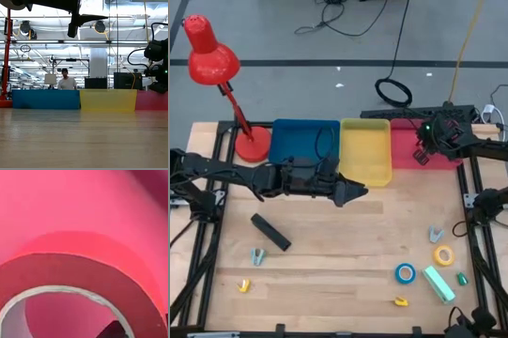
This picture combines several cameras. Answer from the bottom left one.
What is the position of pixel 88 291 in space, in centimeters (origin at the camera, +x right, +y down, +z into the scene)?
(0.1, 1.0, 8.9)

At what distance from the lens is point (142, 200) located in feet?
0.539

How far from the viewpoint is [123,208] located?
16.1 centimetres

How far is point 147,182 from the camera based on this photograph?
16.3cm

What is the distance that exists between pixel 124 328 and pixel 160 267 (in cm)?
7.9

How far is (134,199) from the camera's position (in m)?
0.163

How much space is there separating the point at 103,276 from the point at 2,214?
70mm

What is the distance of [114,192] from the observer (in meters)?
0.160

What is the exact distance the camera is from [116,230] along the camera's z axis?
15.7 cm

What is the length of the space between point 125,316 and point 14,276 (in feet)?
0.105

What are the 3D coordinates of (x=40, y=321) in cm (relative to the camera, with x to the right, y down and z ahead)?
(-1.9, 2.9, 14.4)

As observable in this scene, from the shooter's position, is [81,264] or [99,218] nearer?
[81,264]

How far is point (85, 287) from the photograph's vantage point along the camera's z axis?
3.49 inches

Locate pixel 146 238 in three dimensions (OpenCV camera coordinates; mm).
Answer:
(31, -7, 162)

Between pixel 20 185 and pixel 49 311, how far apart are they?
55mm

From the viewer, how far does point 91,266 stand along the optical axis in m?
0.087

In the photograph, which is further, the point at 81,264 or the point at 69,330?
the point at 69,330

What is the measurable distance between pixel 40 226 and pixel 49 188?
0.71 inches

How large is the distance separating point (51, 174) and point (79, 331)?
0.235ft

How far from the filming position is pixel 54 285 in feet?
0.295
